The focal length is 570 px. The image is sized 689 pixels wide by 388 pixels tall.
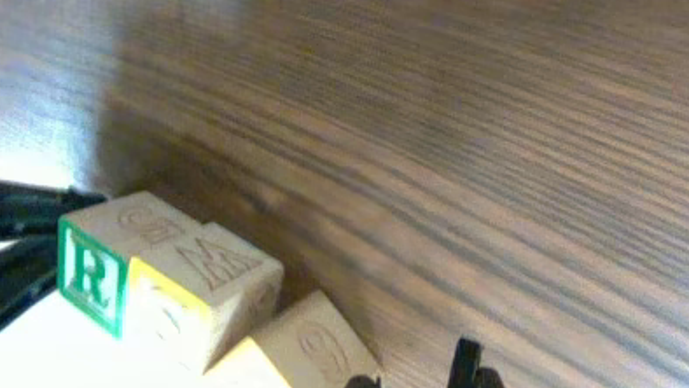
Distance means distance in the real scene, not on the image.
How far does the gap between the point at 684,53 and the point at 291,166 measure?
97 mm

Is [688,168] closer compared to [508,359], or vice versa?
[688,168]

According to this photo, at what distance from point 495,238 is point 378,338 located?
0.046m

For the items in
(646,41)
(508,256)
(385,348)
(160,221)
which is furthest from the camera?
(160,221)

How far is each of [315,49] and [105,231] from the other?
0.078 metres

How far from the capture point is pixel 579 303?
0.121 m

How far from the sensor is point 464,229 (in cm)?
13.2

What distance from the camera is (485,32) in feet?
0.387

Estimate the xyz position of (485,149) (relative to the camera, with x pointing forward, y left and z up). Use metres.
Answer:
(0.124, -0.031, 0.010)

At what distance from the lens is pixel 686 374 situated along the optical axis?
0.366 ft

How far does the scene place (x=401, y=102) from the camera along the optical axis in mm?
133

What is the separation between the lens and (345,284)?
0.509 feet

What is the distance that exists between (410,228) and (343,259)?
0.077 feet

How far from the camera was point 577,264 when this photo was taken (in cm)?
11.9

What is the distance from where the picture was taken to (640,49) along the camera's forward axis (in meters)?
0.102

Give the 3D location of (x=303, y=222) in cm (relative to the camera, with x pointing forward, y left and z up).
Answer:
(15.8, 1.1, -0.8)

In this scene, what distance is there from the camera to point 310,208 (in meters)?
0.155

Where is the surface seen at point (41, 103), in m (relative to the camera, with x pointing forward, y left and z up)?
(0.212, 0.108, 0.032)

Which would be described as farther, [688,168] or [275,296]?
[275,296]

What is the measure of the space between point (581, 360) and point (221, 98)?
11.6 centimetres

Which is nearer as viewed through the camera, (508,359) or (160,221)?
(508,359)

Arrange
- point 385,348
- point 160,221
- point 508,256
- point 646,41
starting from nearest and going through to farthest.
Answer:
point 646,41 < point 508,256 < point 385,348 < point 160,221

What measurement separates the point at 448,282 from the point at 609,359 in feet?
0.131
